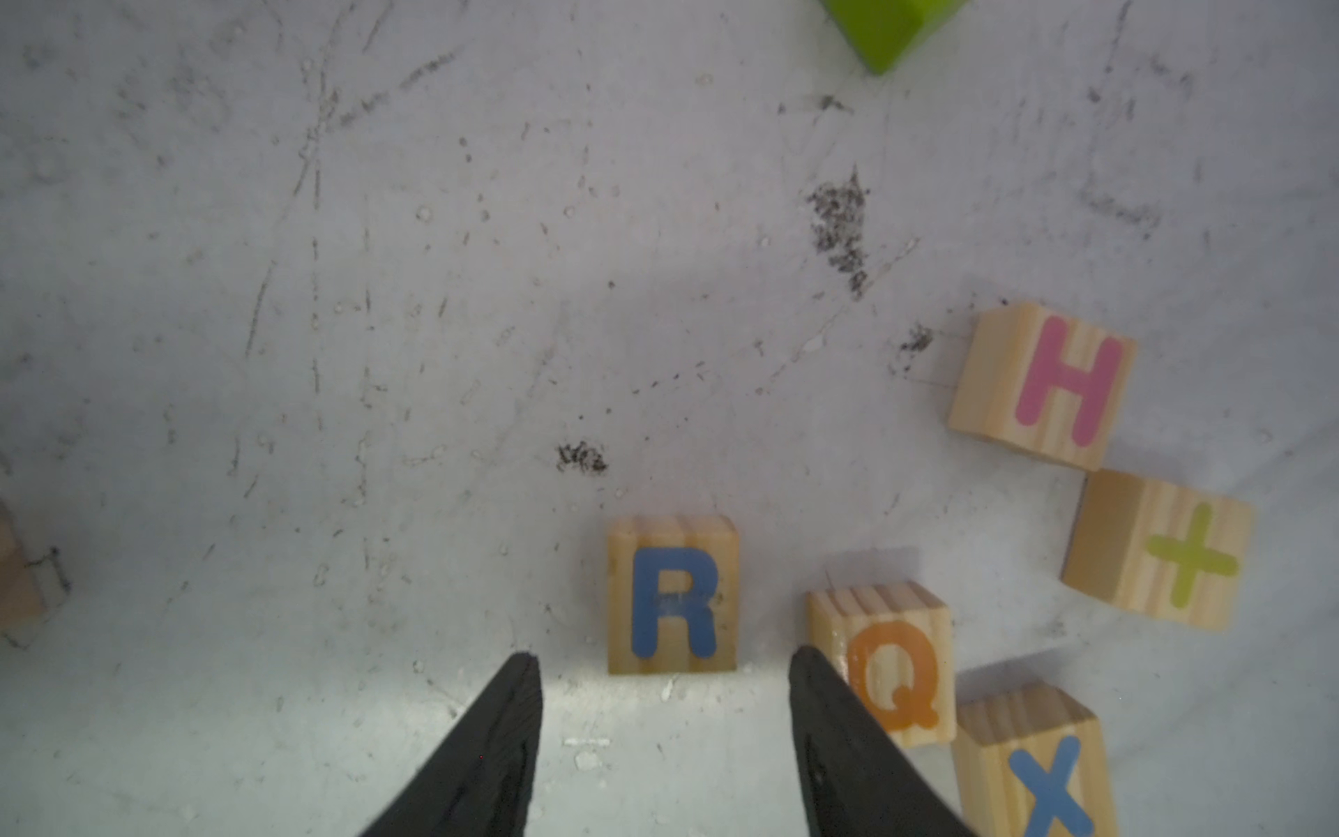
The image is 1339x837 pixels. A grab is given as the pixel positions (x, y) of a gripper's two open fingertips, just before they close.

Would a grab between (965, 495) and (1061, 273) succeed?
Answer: Yes

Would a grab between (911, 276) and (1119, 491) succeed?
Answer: No

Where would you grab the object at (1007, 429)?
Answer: [[927, 514], [1107, 258]]

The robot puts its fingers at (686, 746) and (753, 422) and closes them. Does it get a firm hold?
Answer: Yes

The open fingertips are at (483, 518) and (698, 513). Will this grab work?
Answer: No

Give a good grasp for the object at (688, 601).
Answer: [[563, 585], [774, 580]]

